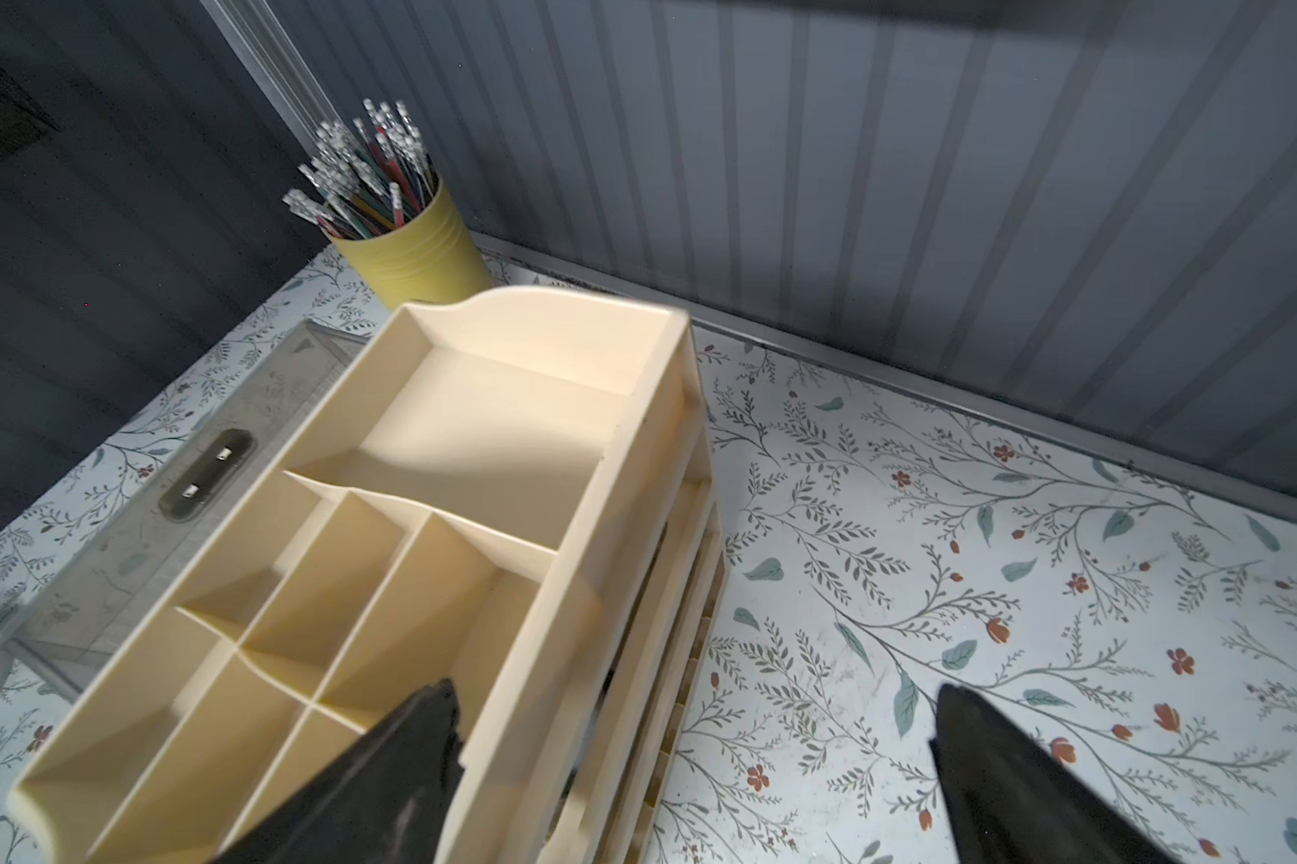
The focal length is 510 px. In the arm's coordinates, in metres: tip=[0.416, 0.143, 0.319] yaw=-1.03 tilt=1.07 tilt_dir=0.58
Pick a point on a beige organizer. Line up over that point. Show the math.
Beige organizer: pixel (448, 538)
Spot straight below the gripper: (736, 781)
Error right in the picture ≈ -0.106 m
Error up in the picture ≈ 0.067 m
Picture right, in the arm's axes = (cos(yaw), sin(yaw)) = (cos(-1.03), sin(-1.03)) = (0.515, -0.857)
Picture up, in the arm's axes = (-sin(yaw), cos(yaw)) = (0.857, 0.515)
Move = error right × picture right + error up × picture up = -0.106 × (0.515, -0.857) + 0.067 × (0.857, 0.515) = (0.003, 0.125) m
New position = tip + move = (0.416, 0.143) + (0.003, 0.125) = (0.419, 0.268) m
Length of the move = √(0.003² + 0.125²) = 0.125 m
Already lined up (within 0.02 m)? 0.125 ≥ 0.02, so no
